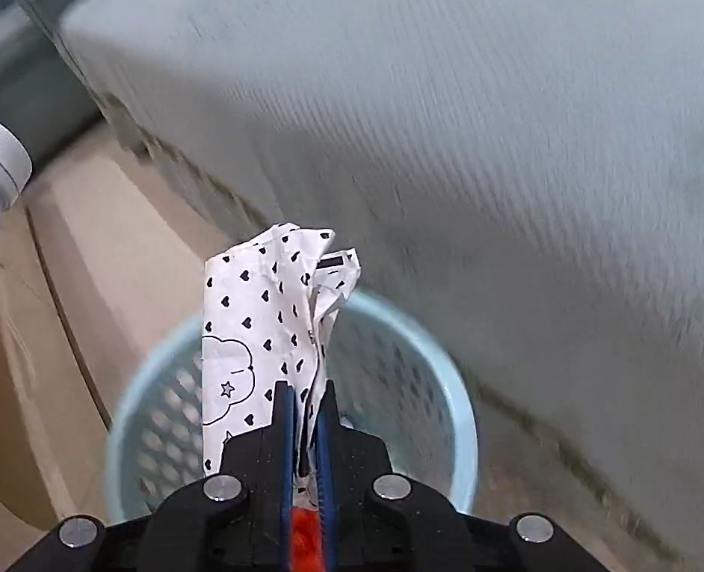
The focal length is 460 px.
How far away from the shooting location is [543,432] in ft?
1.009

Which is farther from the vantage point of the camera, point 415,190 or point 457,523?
point 415,190

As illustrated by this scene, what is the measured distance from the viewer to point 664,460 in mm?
198

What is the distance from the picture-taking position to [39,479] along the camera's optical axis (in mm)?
297

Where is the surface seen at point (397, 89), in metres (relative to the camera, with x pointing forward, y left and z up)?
(0.234, -0.026, 0.106)

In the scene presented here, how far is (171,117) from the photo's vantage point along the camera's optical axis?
485 millimetres

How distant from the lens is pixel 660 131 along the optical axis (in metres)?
0.170

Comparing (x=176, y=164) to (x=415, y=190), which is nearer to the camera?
(x=415, y=190)

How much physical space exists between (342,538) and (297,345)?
70 millimetres

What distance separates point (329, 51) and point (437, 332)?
21.2 centimetres

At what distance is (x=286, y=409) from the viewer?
0.110m

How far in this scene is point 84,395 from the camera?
54.4 centimetres

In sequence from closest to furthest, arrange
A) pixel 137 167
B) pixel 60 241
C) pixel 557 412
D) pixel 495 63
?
pixel 495 63, pixel 557 412, pixel 60 241, pixel 137 167

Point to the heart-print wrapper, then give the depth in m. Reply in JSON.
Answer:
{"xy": [264, 340], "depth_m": 0.139}

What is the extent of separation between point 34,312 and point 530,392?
0.659 m

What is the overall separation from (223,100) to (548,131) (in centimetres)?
25.0

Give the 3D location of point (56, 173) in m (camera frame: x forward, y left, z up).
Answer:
(1.128, 0.859, 0.337)

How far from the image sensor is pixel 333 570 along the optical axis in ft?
0.218
